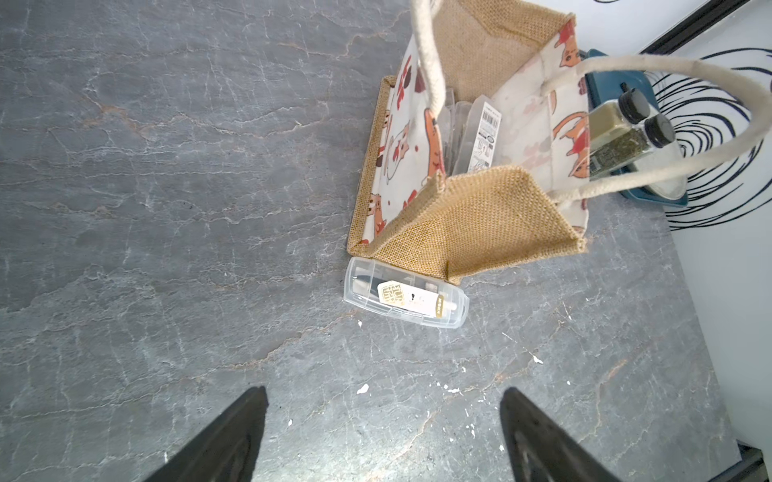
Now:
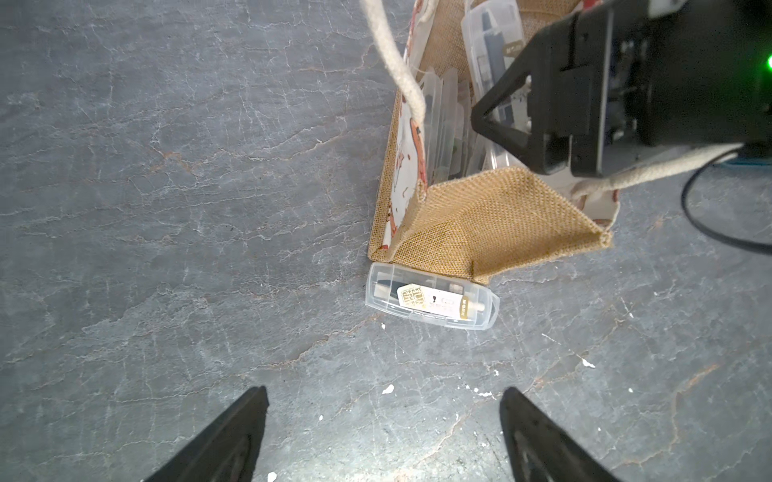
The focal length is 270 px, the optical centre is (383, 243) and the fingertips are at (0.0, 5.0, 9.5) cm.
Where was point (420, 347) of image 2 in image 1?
[396, 345]
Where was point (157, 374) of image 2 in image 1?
[79, 380]
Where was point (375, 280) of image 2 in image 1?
[354, 275]
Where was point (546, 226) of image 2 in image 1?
[527, 230]
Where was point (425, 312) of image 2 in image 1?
[404, 310]
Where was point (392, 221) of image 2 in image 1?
[377, 215]
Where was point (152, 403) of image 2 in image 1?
[70, 416]
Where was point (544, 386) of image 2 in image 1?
[503, 381]
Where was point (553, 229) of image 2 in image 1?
[533, 233]
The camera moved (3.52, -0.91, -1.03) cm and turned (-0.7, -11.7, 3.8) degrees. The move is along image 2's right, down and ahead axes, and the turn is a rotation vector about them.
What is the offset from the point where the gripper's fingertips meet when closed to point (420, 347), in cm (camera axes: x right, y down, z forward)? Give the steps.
Same point in image 1: (396, 345)
Lens distortion: small
Without the rotation = (396, 345) rotated by (0.7, 11.7, -3.8) degrees = (459, 342)
Shift in x = 459 - 420 = 39 px
Pixels from centre = 459 - 383 = 76 px
Depth = (focal length · move right - pixels from centre · move ahead) / shift = (270 · 3.52 - 76 · (-1.03)) / 39 = (950.4 - (-78.28)) / 39 = 1028.68 / 39 = 26.4 cm
Right of the camera ≈ 3.6 cm
Down from the camera ≈ 9.5 cm
Offset = (right, down, depth) - fingertips = (3.6, 9.5, 26.4) - (0.0, 5.0, 9.5) = (3.6, 4.5, 16.9) cm
Would the fingertips close on that exact spot? no
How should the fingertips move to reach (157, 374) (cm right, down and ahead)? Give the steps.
Same point in image 1: (79, 380)
Lens distortion: small
Without the rotation = (79, 380) rotated by (0.7, 11.7, -3.8) degrees = (190, 368)
Shift in x = 190 - 157 = 33 px
Pixels from centre = 190 - 383 = -193 px
Depth = (focal length · move right - pixels from centre · move ahead) / shift = (270 · 3.52 - (-193) · (-1.03)) / 33 = (950.4 - 198.79) / 33 = 751.61 / 33 = 22.8 cm
Right of the camera ≈ -19.1 cm
Down from the camera ≈ 10.4 cm
Offset = (right, down, depth) - fingertips = (-19.1, 10.4, 22.8) - (0.0, 5.0, 9.5) = (-19.1, 5.4, 13.3) cm
Would the fingertips close on that exact spot? no
